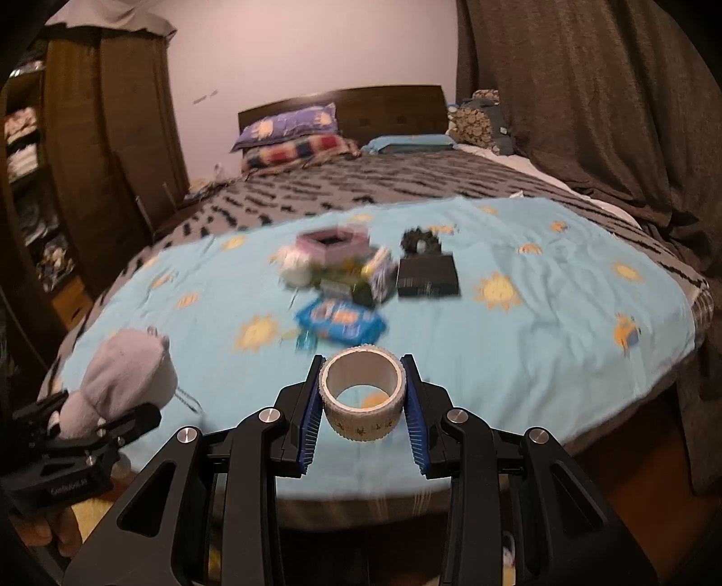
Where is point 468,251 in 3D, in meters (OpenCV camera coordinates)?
(0.158, -0.065, 0.379)

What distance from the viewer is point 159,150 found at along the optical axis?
137.2 centimetres

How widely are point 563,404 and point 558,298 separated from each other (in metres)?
0.136

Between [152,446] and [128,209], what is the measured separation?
1.553m

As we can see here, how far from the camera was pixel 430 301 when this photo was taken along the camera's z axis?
0.990 feet

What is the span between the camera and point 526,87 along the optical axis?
2.848 ft

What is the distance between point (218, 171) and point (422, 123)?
4.990 feet

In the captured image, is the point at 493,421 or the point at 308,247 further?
the point at 308,247

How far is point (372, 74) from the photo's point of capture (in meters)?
1.474

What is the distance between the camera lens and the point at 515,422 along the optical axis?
18.8 cm

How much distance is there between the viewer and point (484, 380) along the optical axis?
0.209 meters

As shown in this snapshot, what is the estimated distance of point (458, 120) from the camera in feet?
4.996

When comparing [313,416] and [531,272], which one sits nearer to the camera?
[313,416]

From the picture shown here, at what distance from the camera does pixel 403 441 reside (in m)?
0.191

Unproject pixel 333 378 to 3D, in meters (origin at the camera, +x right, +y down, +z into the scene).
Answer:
(-0.011, 0.034, 0.111)

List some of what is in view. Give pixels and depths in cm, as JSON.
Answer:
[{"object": "white tape roll", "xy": [362, 393], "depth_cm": 22.1}, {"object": "blue sun-print bedsheet", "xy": [519, 370], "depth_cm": 20.7}]

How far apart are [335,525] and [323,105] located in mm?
2046

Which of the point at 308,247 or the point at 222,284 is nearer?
the point at 308,247
